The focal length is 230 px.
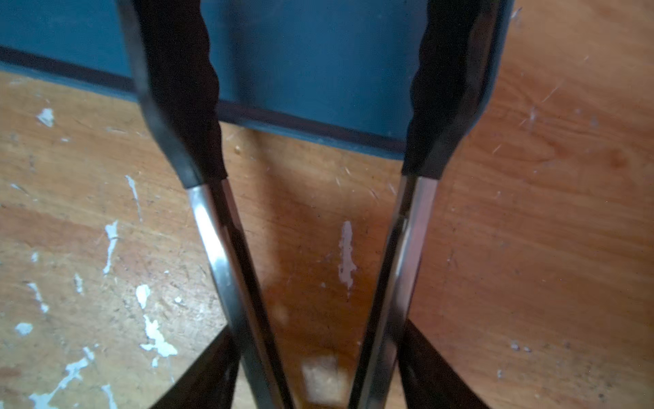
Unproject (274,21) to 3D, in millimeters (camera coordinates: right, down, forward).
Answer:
(-18, -67, 93)

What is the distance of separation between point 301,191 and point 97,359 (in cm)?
11.8

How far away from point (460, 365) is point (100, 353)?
16.7 centimetres

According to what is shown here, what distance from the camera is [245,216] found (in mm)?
100

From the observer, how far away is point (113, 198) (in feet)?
0.331

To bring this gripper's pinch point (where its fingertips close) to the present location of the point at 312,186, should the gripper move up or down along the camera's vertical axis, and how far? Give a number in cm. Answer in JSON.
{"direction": "up", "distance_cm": 5.6}

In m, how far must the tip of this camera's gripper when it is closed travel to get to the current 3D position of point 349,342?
0.019

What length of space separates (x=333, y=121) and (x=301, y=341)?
0.302ft

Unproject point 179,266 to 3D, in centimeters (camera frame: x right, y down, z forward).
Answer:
(-6.2, 2.8, 10.2)

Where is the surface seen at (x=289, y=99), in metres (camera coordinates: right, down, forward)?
(-0.013, -0.038, 0.095)

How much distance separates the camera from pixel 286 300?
10.3 cm

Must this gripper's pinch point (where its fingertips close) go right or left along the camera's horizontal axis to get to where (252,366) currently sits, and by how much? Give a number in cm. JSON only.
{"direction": "left", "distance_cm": 2.1}

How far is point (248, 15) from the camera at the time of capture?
9.2cm

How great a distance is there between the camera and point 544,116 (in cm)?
10.8

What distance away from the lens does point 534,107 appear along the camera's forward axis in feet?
0.355

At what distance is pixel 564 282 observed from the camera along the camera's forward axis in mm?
110

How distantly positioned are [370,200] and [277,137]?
47mm

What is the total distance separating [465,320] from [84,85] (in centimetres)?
18.9

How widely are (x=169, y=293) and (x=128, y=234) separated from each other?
0.030 m

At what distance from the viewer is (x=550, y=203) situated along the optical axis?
0.109m

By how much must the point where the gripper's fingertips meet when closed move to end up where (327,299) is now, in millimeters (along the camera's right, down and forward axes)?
(3, -8, 9)

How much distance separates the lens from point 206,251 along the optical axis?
0.219 feet
